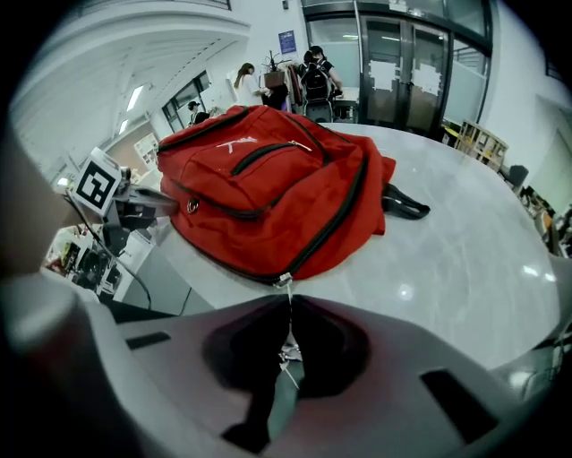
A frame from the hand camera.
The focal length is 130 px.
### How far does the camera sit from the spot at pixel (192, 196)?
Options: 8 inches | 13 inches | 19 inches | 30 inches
8 inches

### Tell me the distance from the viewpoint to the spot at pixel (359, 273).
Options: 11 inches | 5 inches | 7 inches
5 inches

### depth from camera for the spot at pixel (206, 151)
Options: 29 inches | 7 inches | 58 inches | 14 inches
7 inches

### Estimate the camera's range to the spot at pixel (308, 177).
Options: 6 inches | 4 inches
6 inches

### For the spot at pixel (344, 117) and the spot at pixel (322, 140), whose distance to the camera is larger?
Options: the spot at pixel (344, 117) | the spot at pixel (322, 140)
the spot at pixel (344, 117)

